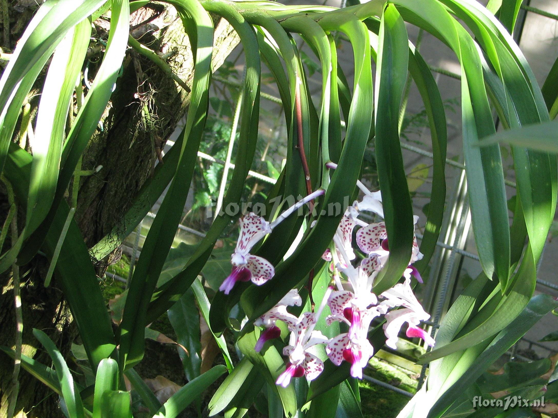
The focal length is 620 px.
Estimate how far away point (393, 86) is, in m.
0.66
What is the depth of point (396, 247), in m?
0.63
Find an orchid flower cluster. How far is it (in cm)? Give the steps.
Position in the image: (336, 297)
Edge pixels: (226, 280), (418, 302)
Apparent size = √((418 − 226)² + (302 − 280)²) = 193 px
True size ≈ 21.9 cm
Distance from the camera = focal length × true size ÷ apparent size = 620 × 21.9 ÷ 193 = 70.4 cm
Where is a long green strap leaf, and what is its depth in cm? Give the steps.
Position in the image: (391, 145)
Edge pixels: (389, 7), (394, 283)
Apparent size = √((394 − 389)² + (283 − 7)²) = 276 px
True size ≈ 28.7 cm
Distance from the camera = focal length × true size ÷ apparent size = 620 × 28.7 ÷ 276 = 64.5 cm
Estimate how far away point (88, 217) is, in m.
1.00
